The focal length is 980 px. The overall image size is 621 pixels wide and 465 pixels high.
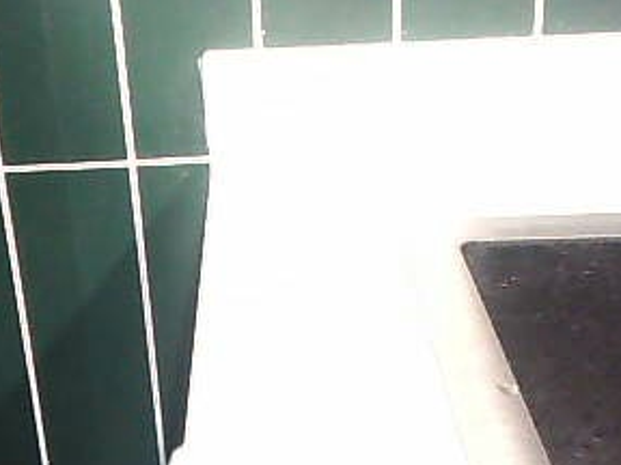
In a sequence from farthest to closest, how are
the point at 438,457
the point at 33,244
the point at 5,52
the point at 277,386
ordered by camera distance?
the point at 33,244 → the point at 5,52 → the point at 277,386 → the point at 438,457

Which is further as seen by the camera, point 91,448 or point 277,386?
point 91,448

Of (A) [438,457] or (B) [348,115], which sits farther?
(B) [348,115]

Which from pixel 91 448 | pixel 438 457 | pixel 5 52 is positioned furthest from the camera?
pixel 91 448

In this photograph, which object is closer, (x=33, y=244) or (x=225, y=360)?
(x=225, y=360)

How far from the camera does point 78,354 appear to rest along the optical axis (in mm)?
606

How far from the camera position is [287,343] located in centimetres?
36.0

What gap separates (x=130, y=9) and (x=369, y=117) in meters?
0.14

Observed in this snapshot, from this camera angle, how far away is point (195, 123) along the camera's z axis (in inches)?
21.59

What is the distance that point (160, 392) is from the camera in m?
0.62

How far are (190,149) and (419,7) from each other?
0.492 feet

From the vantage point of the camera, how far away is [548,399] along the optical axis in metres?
0.46

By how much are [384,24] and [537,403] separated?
213 mm

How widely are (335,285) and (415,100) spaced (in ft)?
0.57

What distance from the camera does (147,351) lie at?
60.8 centimetres

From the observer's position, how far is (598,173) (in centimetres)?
50.5

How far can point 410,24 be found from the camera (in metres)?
0.53

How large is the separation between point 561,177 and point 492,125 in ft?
0.19

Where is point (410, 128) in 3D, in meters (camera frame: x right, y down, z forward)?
(0.056, -0.058, 0.544)

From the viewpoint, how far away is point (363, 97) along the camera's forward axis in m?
0.54

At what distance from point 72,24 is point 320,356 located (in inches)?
10.46

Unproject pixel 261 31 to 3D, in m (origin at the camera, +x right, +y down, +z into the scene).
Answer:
(-0.026, -0.110, 0.528)

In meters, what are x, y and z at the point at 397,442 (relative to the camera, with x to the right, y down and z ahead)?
(0.027, 0.065, 0.313)
